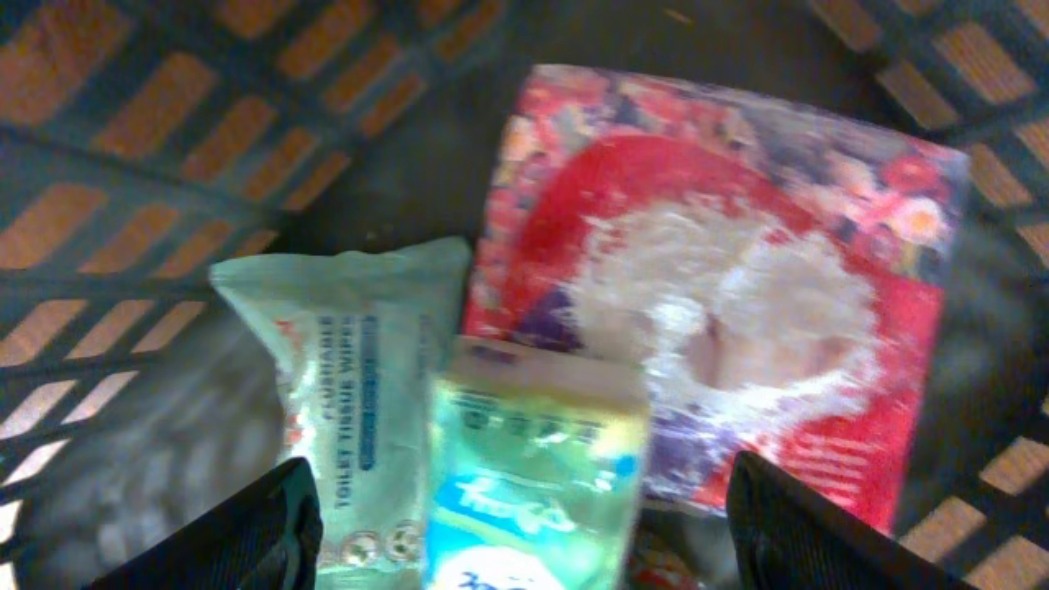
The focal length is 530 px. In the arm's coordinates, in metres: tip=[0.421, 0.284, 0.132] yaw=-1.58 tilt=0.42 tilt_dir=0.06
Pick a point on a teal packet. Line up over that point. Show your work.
Teal packet: at (541, 412)
Where the gripper would land: (525, 442)
Error right in the picture ≈ 0.004 m
Error up in the picture ≈ 0.008 m
Picture right, in the arm's axes = (cos(yaw), sin(yaw)) = (cos(-1.58), sin(-1.58)) = (-0.009, -1.000)
Picture up, in the arm's axes = (-sin(yaw), cos(yaw)) = (1.000, -0.009)
Move = error right × picture right + error up × picture up = 0.004 × (-0.009, -1.000) + 0.008 × (1.000, -0.009) = (0.008, -0.004) m
Target = tip + move = (0.421, 0.284) + (0.008, -0.004) = (0.429, 0.280) m
Distance to move = √(0.008² + (-0.004)²) = 0.009 m
Lined up already (within 0.02 m)? 0.009 < 0.02, so yes
